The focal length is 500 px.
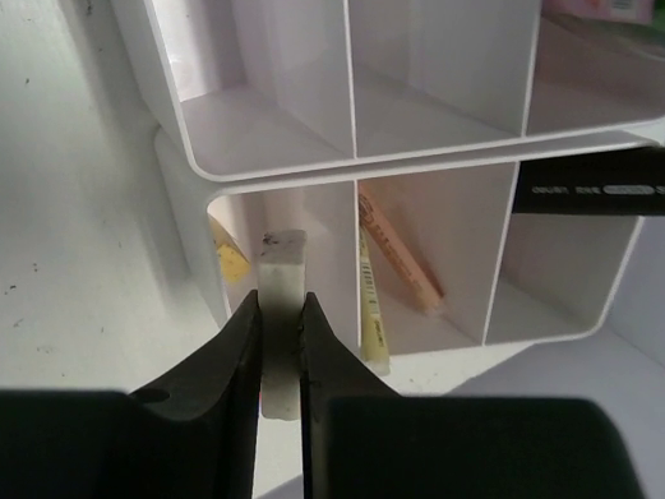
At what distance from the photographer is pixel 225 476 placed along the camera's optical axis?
0.197 ft

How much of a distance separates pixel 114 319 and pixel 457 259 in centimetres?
17.3

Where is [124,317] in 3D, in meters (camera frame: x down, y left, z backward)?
(0.035, 0.109, -0.255)

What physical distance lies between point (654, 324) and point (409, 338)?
0.484m

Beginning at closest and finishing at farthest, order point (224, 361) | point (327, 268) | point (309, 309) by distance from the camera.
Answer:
point (224, 361) < point (309, 309) < point (327, 268)

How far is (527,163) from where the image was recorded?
7.52 inches

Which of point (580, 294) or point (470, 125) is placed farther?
point (580, 294)

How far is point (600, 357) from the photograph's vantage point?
0.602 m

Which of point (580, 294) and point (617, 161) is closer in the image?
point (617, 161)

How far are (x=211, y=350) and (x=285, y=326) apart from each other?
0.036 m

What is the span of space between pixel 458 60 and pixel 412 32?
2.6 centimetres

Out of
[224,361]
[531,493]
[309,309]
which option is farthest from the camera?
[309,309]

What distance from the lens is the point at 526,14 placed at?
0.142 metres

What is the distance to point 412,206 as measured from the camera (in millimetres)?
229

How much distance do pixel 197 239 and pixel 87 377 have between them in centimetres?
12.8

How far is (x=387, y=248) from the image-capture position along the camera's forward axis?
23.0cm

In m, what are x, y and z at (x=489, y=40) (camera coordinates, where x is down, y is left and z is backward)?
(-0.065, -0.049, -0.157)

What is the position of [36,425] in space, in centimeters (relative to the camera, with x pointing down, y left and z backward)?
(1.1, 1.9, -3.1)

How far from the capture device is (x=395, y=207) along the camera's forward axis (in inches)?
9.53

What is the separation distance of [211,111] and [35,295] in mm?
120

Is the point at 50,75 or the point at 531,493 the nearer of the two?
the point at 531,493

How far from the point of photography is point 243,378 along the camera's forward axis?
0.083 m

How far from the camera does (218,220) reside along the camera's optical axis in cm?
25.1
